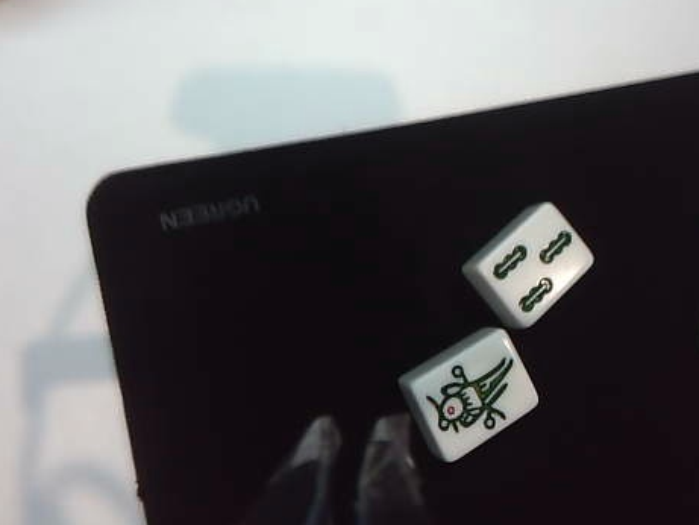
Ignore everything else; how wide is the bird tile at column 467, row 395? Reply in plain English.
The real width of the bird tile at column 467, row 395 is roughly 45 millimeters.
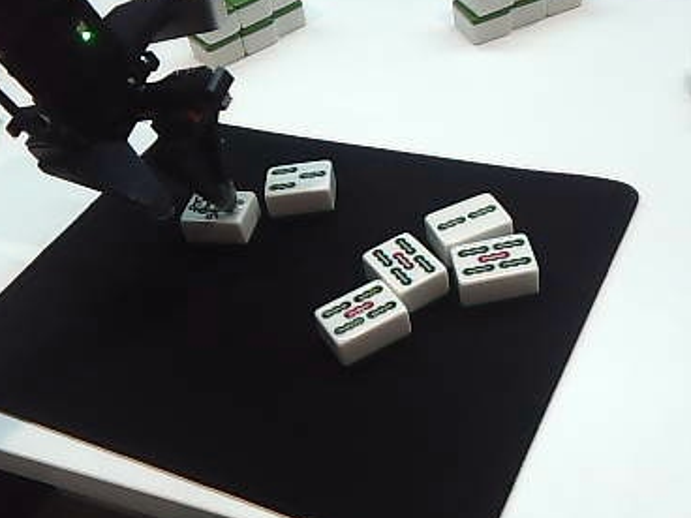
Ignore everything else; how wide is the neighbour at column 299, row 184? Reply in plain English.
The real width of the neighbour at column 299, row 184 is roughly 47 millimeters.
